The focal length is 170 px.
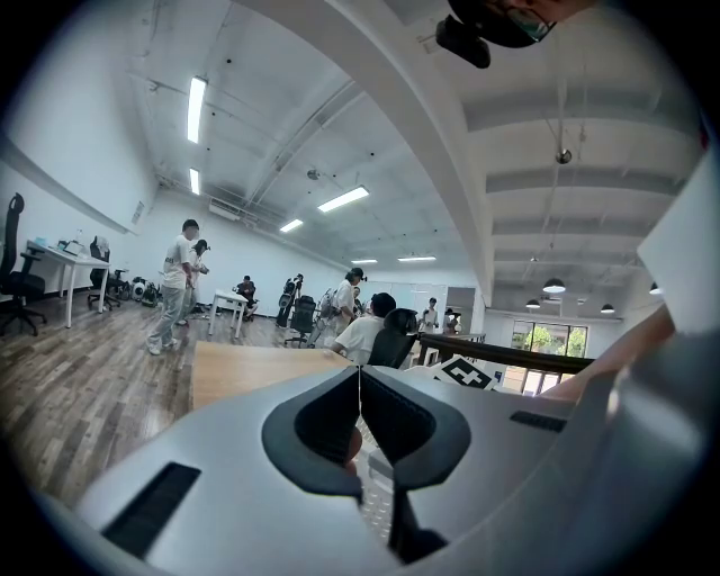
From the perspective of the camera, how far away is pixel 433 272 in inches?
213.71

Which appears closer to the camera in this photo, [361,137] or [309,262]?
[361,137]

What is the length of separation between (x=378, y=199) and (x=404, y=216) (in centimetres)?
89.7

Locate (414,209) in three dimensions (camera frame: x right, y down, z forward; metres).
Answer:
(1.380, -1.809, 3.848)

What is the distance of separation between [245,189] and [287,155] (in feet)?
6.352

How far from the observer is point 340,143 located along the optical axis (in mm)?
2382

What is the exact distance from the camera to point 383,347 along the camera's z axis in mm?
1142

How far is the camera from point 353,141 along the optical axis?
90.79 inches

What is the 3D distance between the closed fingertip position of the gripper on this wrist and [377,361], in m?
1.146

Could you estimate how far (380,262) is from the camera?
21.399ft

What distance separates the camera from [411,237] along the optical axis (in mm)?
5290

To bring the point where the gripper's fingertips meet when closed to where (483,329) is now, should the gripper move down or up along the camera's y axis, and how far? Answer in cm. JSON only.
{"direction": "down", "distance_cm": 160.8}

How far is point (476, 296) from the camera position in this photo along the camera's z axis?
4.460 m

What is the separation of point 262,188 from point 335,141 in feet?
8.077

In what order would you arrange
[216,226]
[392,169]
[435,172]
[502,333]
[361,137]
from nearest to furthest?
[435,172], [361,137], [392,169], [216,226], [502,333]

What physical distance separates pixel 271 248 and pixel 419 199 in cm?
481.2

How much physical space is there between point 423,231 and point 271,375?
5.087 m

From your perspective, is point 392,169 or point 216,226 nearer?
point 392,169

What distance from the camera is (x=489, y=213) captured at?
315.5 centimetres

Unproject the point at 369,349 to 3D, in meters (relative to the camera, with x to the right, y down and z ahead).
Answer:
(0.082, 0.466, 1.158)

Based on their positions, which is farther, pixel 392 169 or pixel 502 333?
pixel 502 333

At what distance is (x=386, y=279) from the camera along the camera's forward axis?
20.431ft

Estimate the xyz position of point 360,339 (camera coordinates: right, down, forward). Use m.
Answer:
(0.018, 0.391, 1.163)

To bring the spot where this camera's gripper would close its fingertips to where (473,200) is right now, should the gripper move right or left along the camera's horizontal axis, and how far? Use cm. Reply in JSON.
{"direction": "right", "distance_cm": 121.1}

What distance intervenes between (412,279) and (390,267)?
975 mm

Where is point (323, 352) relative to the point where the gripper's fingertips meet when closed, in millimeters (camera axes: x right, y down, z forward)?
(-227, 384, 911)

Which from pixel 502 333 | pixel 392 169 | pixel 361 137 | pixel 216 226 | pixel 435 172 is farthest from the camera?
pixel 502 333
